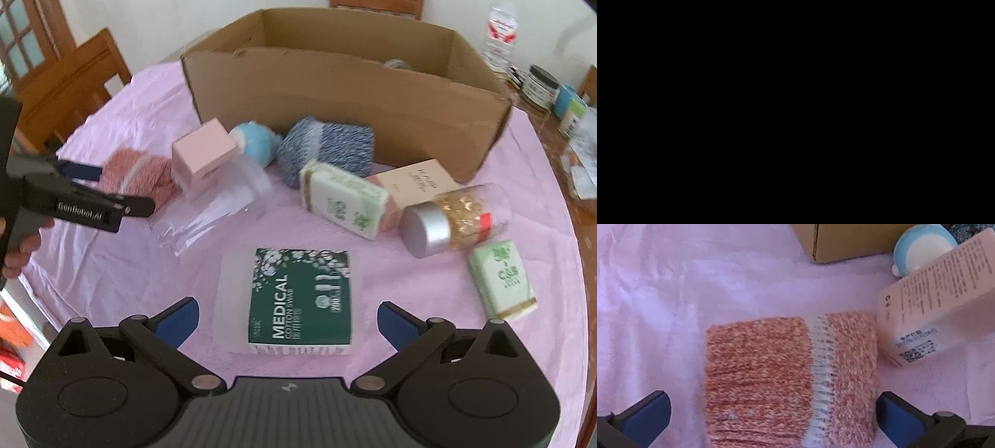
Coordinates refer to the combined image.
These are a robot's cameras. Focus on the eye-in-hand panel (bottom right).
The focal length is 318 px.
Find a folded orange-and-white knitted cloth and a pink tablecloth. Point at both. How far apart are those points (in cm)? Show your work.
Folded orange-and-white knitted cloth: at (792, 384), depth ≈ 13.1 cm
Pink tablecloth: at (607, 271), depth ≈ 21.0 cm
Difference in the image plane ≈ 14.5 cm
Depth difference = 21.0 − 13.1 = 7.9 cm
Total distance = √(difference in the image plane² + depth difference²) = √(14.5² + 7.9²) = 16.5 cm
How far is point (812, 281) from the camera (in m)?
0.207
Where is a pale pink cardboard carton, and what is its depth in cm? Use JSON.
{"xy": [954, 297], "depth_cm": 12.5}
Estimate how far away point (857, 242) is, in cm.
20.4
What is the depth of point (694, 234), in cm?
23.8
